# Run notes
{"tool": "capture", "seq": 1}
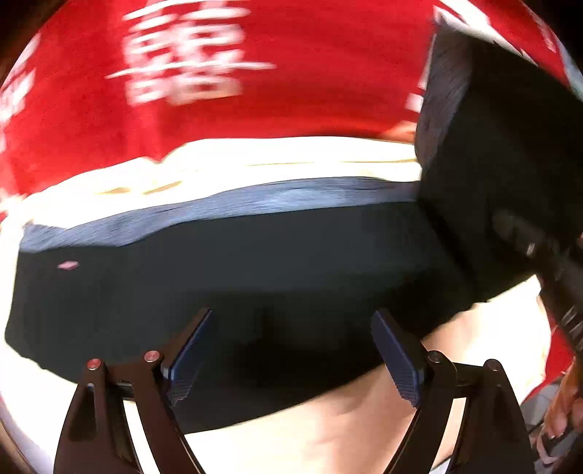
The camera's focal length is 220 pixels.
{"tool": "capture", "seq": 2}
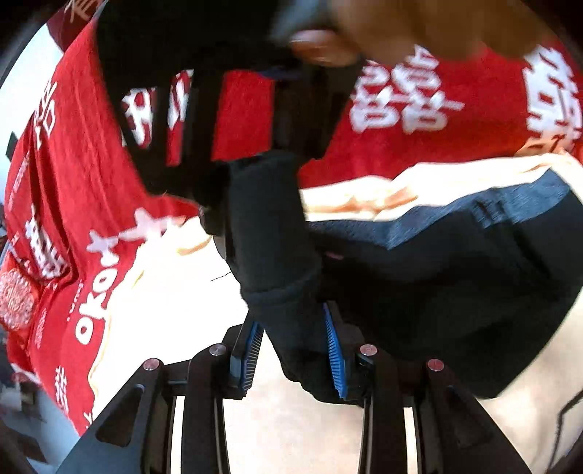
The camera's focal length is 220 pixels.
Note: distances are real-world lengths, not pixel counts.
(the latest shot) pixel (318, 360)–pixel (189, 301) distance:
228 millimetres
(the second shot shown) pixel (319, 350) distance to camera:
100 millimetres
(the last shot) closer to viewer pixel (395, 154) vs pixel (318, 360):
Pixel (318, 360)
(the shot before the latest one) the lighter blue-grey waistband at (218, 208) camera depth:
227 millimetres
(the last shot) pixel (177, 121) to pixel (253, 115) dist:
110 millimetres
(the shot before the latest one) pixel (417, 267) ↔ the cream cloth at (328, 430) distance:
189 millimetres
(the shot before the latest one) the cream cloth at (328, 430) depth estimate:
152 millimetres
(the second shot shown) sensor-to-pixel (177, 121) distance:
249 millimetres
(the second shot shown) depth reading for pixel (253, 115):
255 millimetres
